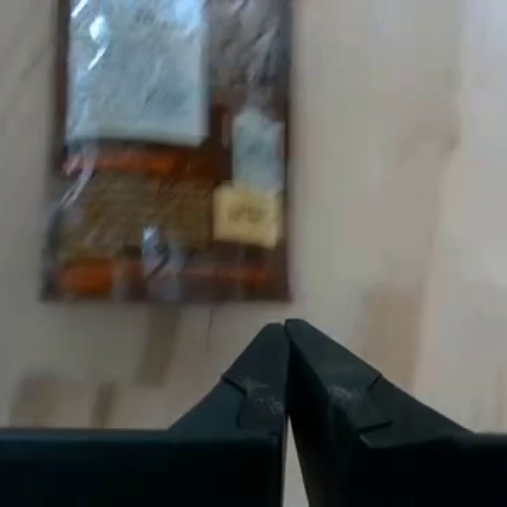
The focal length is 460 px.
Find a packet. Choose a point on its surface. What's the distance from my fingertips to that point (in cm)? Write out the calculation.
Where the fingertips would meet: at (280, 337), depth: about 11.0 cm
Packet: at (168, 185), depth: about 13.8 cm
Forward = object depth - fingertip depth = 13.8 - 11.0 = 2.8 cm
Right of the fingertips: about -3.1 cm
Down from the fingertips: about -4.1 cm
Straight-line distance = sqrt(forward^2 + right^2 + down^2) = sqrt(2.8^2 + (-3.1)^2 + (-4.1)^2) = 5.9 cm
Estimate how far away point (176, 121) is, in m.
0.144
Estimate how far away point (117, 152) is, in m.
0.137
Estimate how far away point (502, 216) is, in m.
0.186
